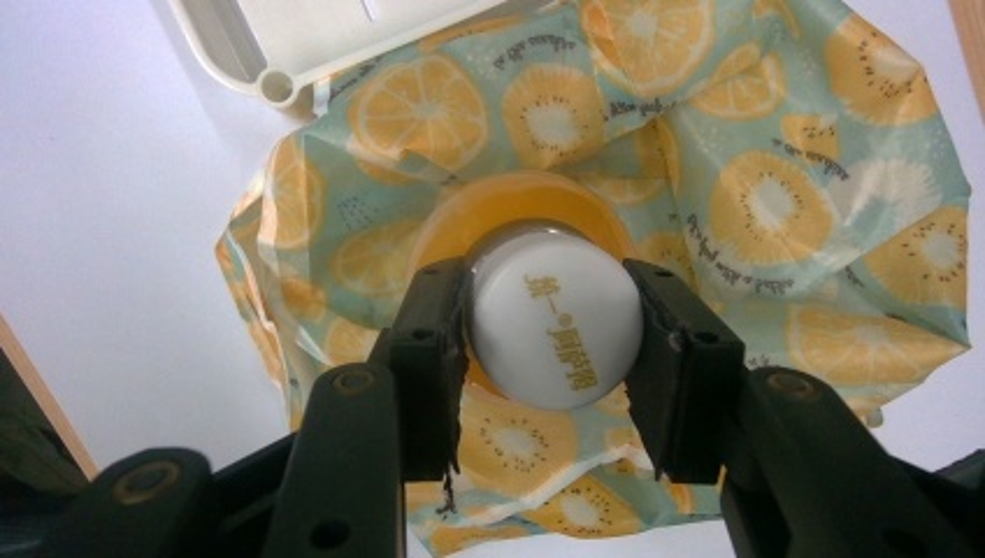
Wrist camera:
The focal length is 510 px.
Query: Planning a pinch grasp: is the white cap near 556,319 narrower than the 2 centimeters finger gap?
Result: No.
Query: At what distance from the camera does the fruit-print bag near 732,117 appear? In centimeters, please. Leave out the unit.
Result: 20.7
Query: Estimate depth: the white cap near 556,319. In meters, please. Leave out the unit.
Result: 0.091
